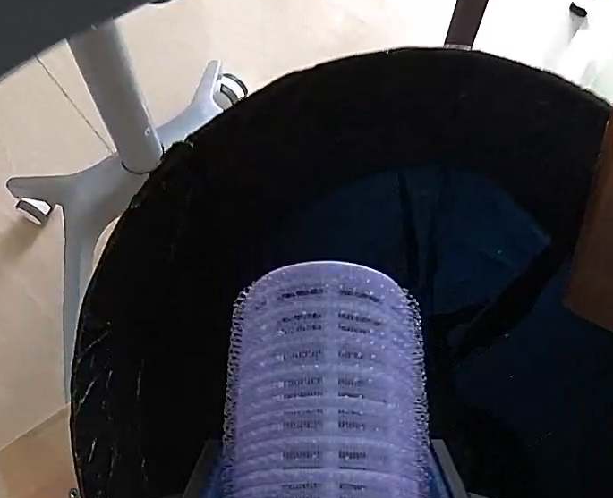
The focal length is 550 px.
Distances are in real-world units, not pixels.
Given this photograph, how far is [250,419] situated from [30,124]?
3.515ft

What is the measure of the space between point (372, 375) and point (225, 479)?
34 mm

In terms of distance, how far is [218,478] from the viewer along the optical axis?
9.6 cm

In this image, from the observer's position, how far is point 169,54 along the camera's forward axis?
1.077m

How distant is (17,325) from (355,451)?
0.878 meters

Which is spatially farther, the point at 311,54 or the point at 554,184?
the point at 311,54

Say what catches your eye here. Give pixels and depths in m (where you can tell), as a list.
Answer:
- purple hair roller (328, 422): 0.093 m
- round black-lined bin (111, 371)

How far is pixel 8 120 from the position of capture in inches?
38.85

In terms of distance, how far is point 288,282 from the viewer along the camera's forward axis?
111 mm

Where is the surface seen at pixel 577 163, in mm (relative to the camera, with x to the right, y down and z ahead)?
(85, -30, 158)

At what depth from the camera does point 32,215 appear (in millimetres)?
866

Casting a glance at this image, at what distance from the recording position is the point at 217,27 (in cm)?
111.6

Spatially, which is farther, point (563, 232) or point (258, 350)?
point (563, 232)

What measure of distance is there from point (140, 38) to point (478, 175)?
109.4 cm

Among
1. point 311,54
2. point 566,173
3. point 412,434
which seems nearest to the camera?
point 412,434

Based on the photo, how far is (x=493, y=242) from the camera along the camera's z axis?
0.194 m

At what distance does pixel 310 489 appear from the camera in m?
0.087

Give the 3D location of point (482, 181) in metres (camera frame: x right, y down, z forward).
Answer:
(0.062, -0.025, 0.187)
